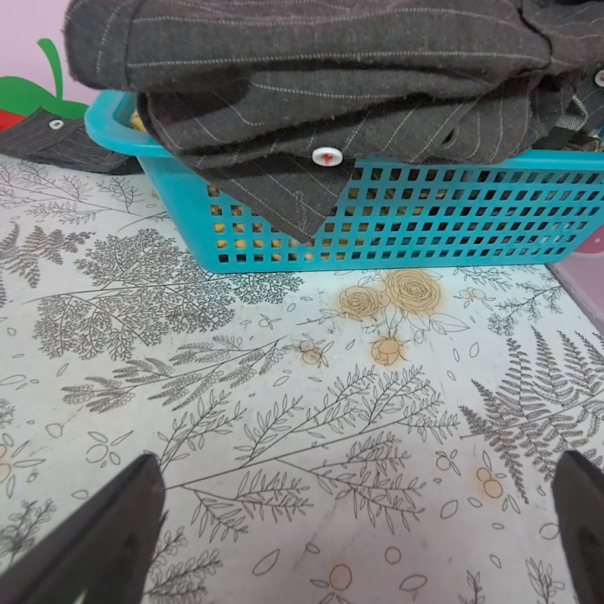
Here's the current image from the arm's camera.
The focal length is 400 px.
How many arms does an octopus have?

Eight arms

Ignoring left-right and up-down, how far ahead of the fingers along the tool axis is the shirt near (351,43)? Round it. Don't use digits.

eight centimetres

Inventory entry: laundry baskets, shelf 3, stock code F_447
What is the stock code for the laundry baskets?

The stock code is F_447.

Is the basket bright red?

No, the basket is turquoise blue.

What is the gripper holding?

Nothing

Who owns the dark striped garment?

I can't tell from the photo who owns it.

